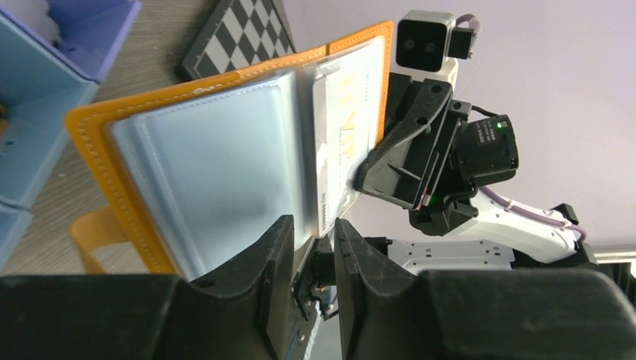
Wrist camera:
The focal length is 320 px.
My fingers vs the white credit card seen at x=345, y=94: how far apart, left to right? Use metres. Number only. Positive means right. -> +0.016
What's the horizontal offset of the card holder seen at x=96, y=120 from the tool tip in this view? Use metres. Number only. Count right as positive. -> -0.056
Question for the scene: gripper goes 0.1 metres ahead in its facing direction — is the white credit card seen at x=345, y=94 still beyond it? -> no
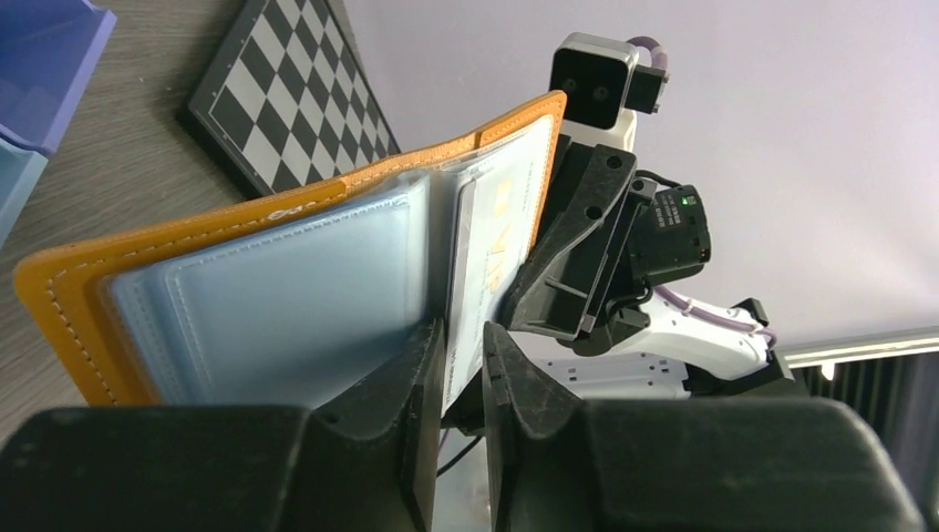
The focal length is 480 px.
My fingers vs the white credit card seen at x=499, y=194: how far apart, left to right? Use metres. Number only. Use signs: + is right. -> +0.013
Question for the scene: gripper goes 0.02 metres ahead in its facing direction — is the white credit card seen at x=499, y=194 still beyond it? -> yes
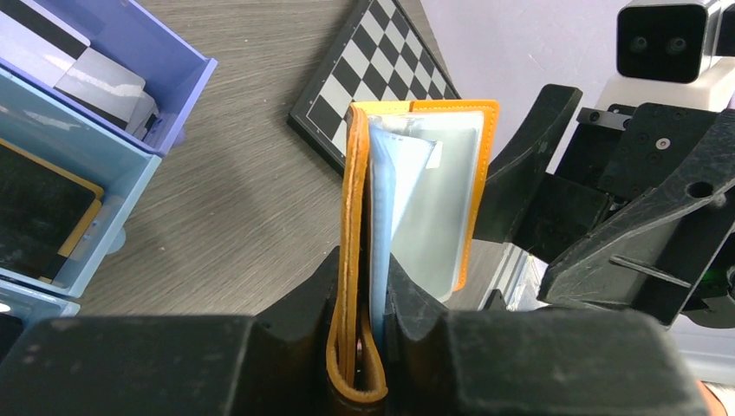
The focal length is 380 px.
My fingers vs the white credit card seen at x=98, y=82: how far apart, left to right? Use metres. Number only. Count right as positive. -> -0.159
Question for the scene: gripper goes 0.05 metres ahead in its facing direction — is the white credit card seen at x=98, y=82 still beyond it? -> yes
